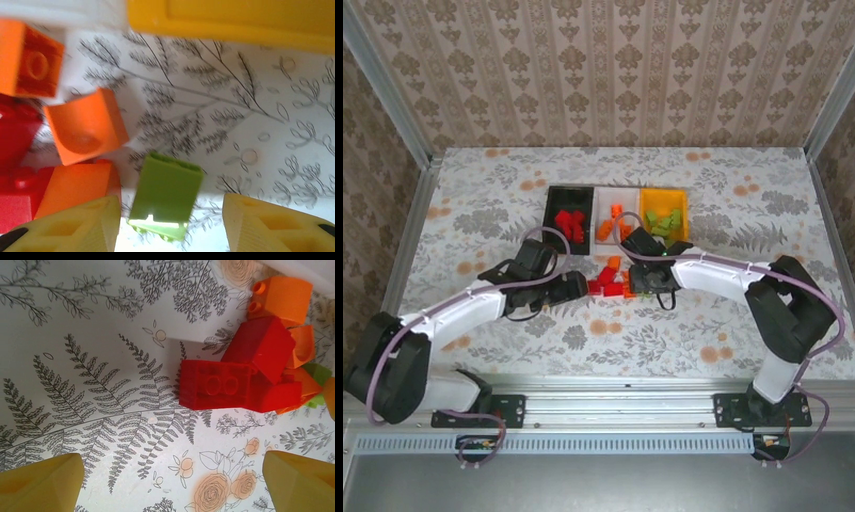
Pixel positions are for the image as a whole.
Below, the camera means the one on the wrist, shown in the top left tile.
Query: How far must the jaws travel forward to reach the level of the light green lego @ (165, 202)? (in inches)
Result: 0.3in in the pointing direction.
